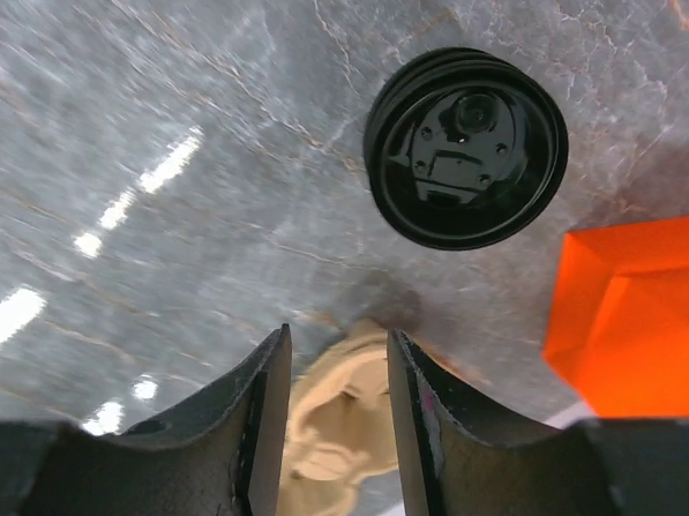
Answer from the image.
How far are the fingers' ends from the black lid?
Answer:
approx. 12 cm
